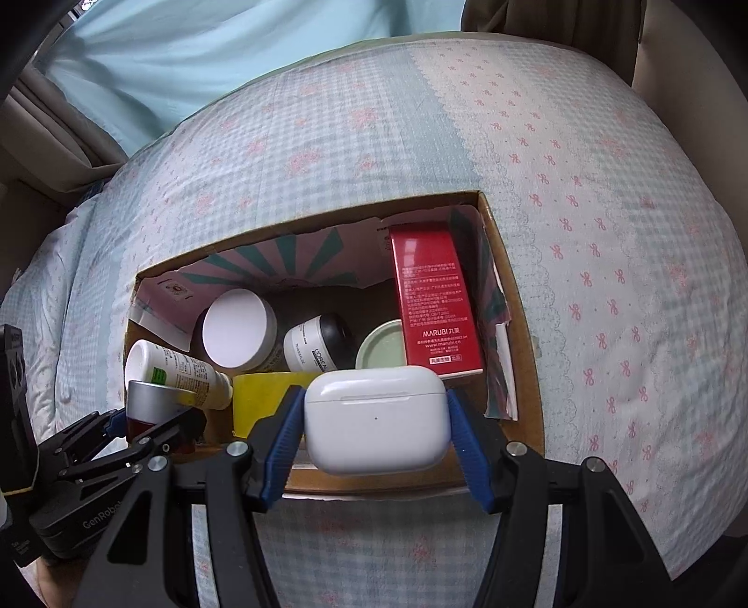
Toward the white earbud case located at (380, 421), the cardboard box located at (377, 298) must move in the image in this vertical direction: down.
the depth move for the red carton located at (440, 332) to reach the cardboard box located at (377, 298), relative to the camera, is farther
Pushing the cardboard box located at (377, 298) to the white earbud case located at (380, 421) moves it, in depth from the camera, closer
